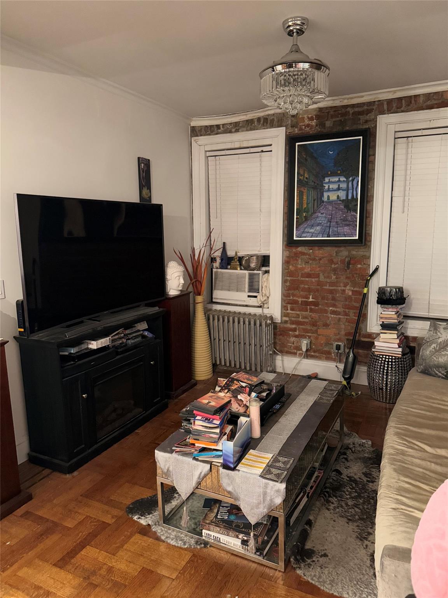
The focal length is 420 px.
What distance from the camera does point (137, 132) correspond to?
3.61m

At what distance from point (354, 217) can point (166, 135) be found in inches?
75.6

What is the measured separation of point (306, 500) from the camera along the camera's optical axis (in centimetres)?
224

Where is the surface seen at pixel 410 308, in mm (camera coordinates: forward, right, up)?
(3727, 1660, -85)

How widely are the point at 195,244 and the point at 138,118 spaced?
1424 millimetres

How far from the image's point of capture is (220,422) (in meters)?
2.01

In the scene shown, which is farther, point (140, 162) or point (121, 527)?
point (140, 162)

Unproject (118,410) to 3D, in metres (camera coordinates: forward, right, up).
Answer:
(3.04, -0.76, -0.80)

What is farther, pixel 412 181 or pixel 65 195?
pixel 412 181

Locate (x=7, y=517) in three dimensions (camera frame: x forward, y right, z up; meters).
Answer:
(2.25, -1.16, -1.17)

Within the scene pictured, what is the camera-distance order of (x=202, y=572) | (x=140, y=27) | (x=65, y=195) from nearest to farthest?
(x=202, y=572) → (x=140, y=27) → (x=65, y=195)

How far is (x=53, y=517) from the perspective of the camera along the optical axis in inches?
88.3

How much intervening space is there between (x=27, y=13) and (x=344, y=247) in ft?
9.57

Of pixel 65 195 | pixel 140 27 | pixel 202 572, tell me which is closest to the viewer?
pixel 202 572

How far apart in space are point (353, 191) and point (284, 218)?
0.69 meters

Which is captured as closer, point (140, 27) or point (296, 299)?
point (140, 27)

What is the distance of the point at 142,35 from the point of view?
8.06 feet

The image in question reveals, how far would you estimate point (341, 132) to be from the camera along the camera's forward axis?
3.75 metres

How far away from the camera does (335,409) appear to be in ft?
8.79

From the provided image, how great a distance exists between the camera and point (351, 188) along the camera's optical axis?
3781 millimetres

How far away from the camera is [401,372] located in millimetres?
3539

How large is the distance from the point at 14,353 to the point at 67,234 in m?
0.82

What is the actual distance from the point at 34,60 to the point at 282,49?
1.57m
